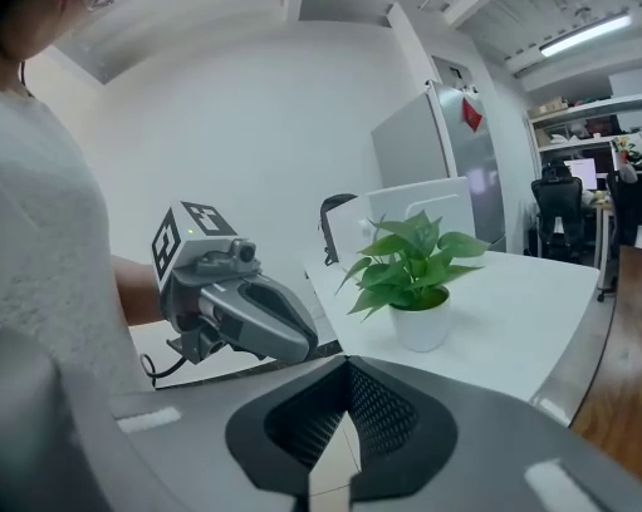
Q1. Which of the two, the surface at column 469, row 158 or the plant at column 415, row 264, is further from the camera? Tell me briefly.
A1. The surface at column 469, row 158, I'd say.

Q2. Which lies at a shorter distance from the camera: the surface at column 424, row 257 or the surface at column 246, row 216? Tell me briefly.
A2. The surface at column 424, row 257 sits closer.

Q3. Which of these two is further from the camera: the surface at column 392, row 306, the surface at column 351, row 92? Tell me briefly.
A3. Looks like the surface at column 351, row 92.

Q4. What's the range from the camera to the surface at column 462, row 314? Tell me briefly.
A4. It's 11.2 in away.

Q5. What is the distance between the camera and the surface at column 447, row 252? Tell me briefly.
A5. Depth: 8.6 in.

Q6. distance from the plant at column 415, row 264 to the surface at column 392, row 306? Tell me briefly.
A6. Close to 2.8 in.

